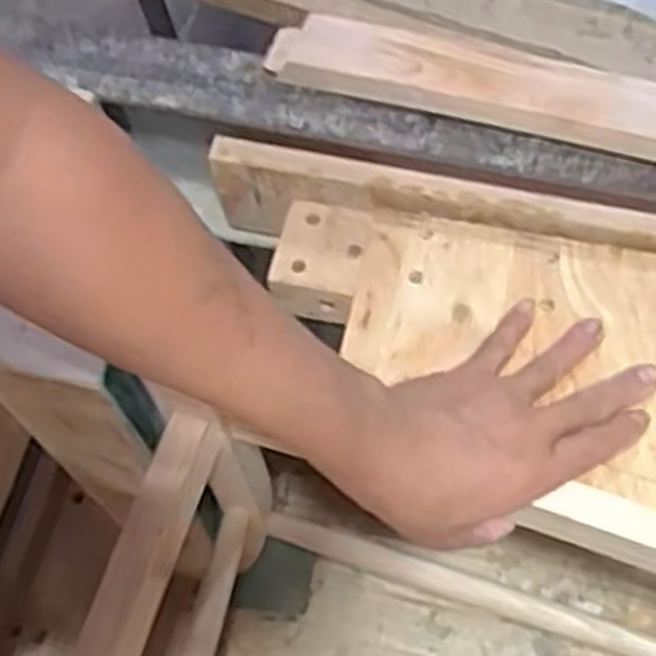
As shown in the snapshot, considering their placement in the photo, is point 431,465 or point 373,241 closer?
point 431,465

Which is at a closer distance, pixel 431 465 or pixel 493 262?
pixel 431 465

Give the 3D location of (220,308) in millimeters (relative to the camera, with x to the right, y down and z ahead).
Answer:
(-45, -8, 415)

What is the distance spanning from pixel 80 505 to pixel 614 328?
0.56 meters

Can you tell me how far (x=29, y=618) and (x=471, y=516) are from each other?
53.6cm

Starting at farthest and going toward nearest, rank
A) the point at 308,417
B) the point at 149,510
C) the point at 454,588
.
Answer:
1. the point at 454,588
2. the point at 149,510
3. the point at 308,417

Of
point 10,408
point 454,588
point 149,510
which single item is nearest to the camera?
point 149,510

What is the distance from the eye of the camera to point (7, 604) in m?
0.87

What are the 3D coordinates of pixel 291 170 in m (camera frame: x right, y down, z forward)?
(-0.023, -0.103, 0.650)

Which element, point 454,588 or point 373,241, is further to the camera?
point 454,588

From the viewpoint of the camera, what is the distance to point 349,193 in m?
0.65

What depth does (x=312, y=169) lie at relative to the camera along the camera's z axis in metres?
0.65

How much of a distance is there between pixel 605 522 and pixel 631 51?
0.38 metres

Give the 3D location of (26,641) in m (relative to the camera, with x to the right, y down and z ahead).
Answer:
(-0.267, 0.279, 0.859)

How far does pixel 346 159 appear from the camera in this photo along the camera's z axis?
640mm

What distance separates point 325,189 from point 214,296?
256mm

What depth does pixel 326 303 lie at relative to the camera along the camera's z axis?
645mm

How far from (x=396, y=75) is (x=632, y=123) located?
0.15 meters

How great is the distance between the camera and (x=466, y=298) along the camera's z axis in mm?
596

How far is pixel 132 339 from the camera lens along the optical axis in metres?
0.40

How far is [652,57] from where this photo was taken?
0.71 metres

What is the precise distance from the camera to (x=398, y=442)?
18.72 inches

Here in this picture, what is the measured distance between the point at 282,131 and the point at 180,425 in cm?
20.7
